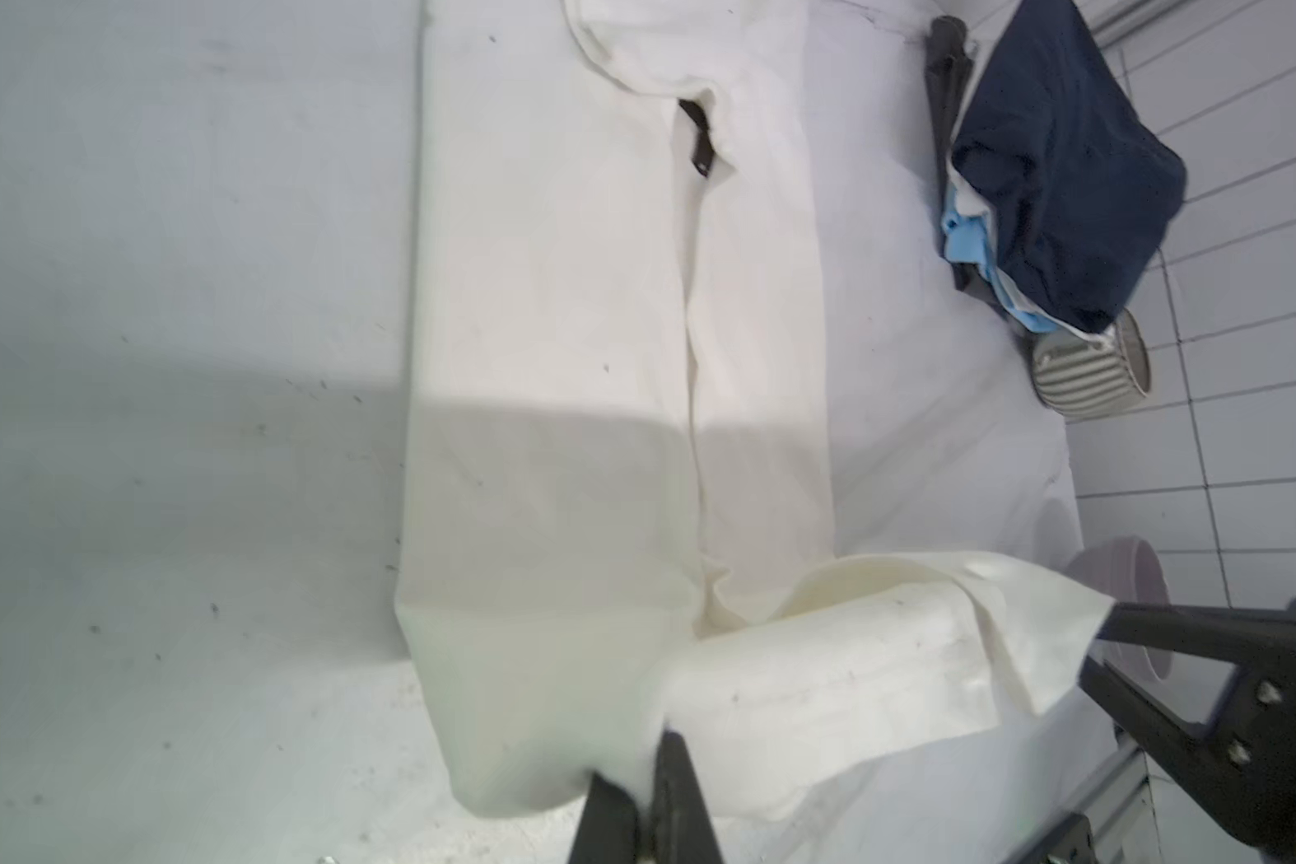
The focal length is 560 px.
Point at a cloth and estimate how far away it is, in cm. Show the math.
Pixel: (1078, 179)
Edges: (986, 63), (1135, 283)
Size in the image = √((1135 − 986)² + (283 − 63)²) = 266 px
Real size ≈ 20.1 cm
Distance = focal length × real size / size in the image = 560 × 20.1 / 266 = 42.3 cm
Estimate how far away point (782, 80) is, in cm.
34.0
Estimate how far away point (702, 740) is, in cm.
9.9
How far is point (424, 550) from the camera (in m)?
0.177
